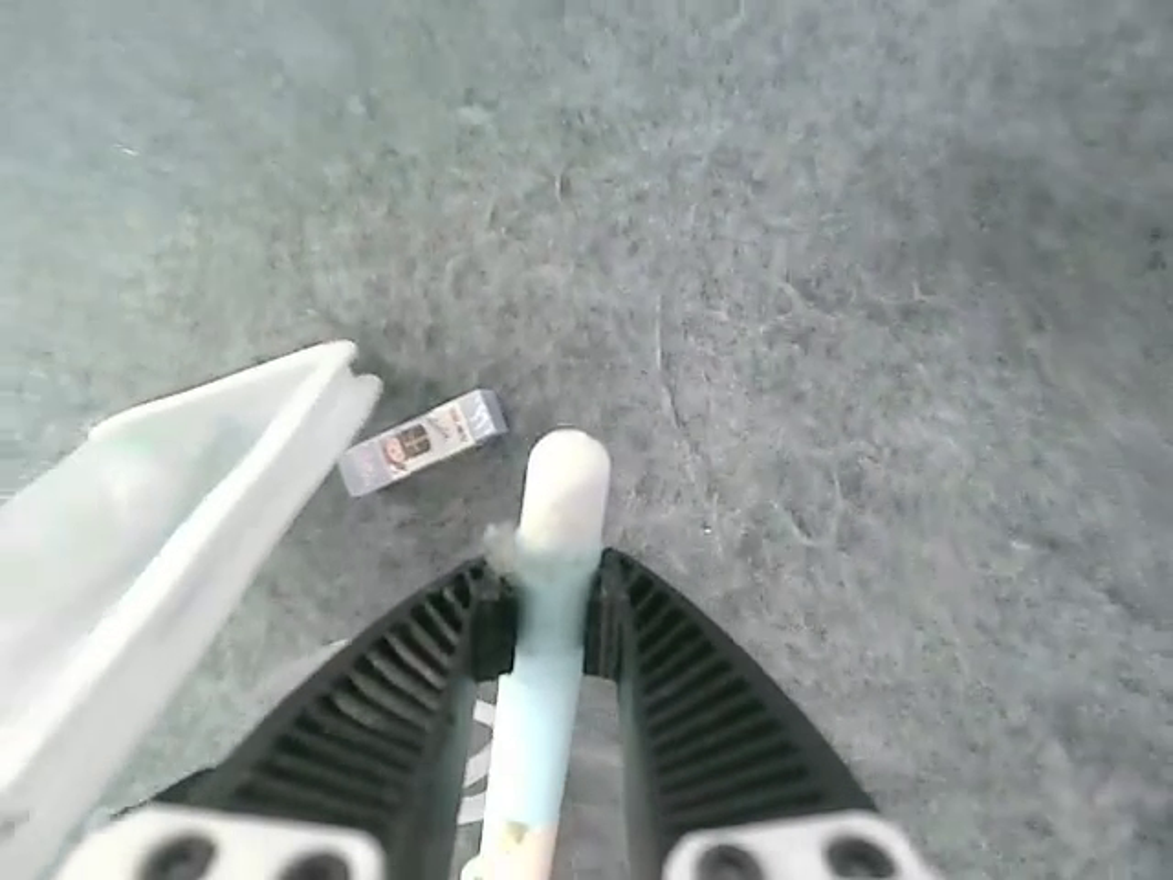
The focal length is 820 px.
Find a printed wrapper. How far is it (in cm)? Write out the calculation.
Position in the image: (422, 440)
Endpoints: (341, 478), (500, 407)
Apparent size = sqrt((500 - 341)^2 + (478 - 407)^2) = 174 px
Physical size: about 6.5 cm
Depth = focal length * physical size / apparent size = 820 * 6.5 / 174 = 30.6 cm
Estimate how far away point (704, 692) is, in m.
0.101
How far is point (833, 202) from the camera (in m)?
0.274
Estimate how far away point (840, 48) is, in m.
0.275
